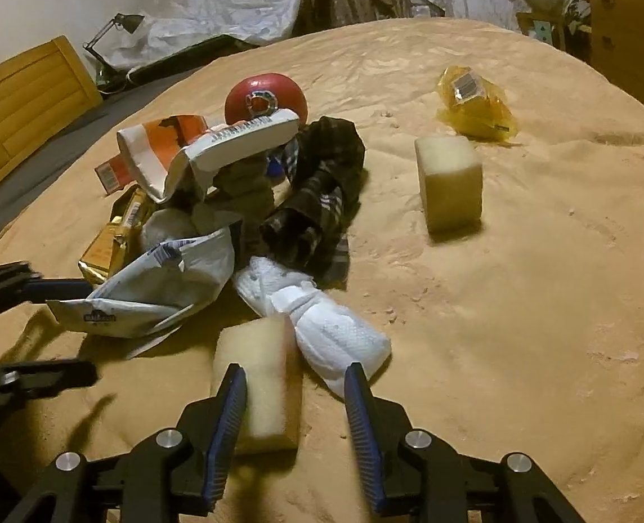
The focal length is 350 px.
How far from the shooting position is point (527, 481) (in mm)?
56

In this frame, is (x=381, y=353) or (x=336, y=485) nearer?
(x=336, y=485)

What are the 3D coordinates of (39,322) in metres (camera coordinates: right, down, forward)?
(-0.226, 0.046, 0.206)

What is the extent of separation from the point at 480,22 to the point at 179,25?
65.79 inches

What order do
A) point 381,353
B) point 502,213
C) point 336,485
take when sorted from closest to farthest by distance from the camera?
1. point 336,485
2. point 381,353
3. point 502,213

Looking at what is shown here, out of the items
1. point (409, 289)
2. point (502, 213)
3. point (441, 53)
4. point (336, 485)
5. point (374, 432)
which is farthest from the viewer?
point (441, 53)

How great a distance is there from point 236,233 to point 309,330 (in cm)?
6.1

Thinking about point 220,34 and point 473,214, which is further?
point 220,34

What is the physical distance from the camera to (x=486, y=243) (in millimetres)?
170

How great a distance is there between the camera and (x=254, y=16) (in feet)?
5.49

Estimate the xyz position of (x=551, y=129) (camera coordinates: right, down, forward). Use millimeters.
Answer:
(213, -124, 250)

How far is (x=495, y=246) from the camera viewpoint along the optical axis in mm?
167

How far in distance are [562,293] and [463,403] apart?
0.07 meters

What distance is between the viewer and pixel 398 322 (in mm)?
150

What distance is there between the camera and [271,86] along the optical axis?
0.932 ft

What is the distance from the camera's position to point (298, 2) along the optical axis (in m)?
1.67

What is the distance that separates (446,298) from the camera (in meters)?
0.15

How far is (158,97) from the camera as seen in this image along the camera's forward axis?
2.924ft

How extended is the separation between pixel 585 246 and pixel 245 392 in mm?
185

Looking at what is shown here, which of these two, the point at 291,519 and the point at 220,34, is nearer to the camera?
the point at 291,519

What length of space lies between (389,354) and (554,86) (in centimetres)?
44.2

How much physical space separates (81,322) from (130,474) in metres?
0.12

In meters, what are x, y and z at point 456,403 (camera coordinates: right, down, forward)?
(0.052, 0.053, 0.117)
